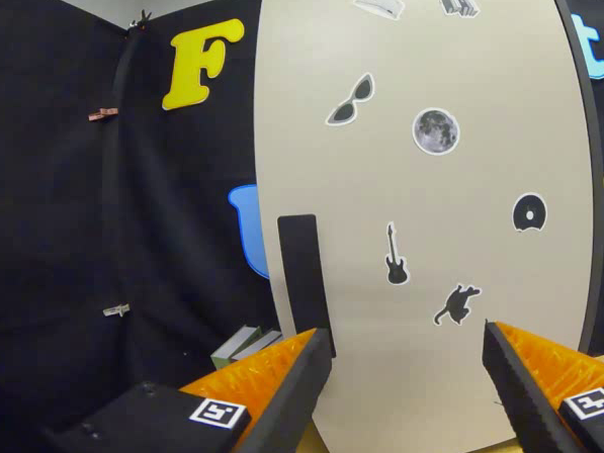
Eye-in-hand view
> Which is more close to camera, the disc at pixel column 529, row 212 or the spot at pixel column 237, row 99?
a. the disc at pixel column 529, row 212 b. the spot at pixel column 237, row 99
a. the disc at pixel column 529, row 212
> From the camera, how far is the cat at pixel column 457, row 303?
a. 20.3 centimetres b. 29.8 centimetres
b. 29.8 centimetres
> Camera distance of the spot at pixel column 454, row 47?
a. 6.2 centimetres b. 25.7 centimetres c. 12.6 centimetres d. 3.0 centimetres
b. 25.7 centimetres
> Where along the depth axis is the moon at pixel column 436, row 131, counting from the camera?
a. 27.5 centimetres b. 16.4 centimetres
a. 27.5 centimetres
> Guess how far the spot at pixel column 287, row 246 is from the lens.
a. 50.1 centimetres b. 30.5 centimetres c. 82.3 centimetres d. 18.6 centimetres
b. 30.5 centimetres
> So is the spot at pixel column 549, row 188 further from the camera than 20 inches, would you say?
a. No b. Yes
a. No
